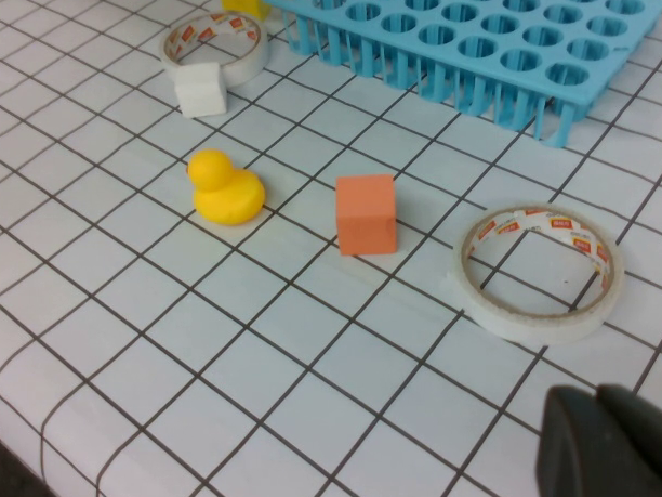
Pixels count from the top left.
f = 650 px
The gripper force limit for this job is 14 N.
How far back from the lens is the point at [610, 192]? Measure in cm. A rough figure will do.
43 cm from the camera.
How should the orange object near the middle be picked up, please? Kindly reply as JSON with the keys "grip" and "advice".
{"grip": "two opposite flat sides", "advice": "Close the jaws gently and lift straight up."}
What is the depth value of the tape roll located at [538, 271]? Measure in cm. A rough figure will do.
Maybe 39 cm.
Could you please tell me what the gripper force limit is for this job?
The gripper force limit for this job is 14 N.
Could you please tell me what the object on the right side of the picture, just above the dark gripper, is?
It is a roll of tape lying flat on the surface.
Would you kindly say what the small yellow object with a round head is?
A toy duck
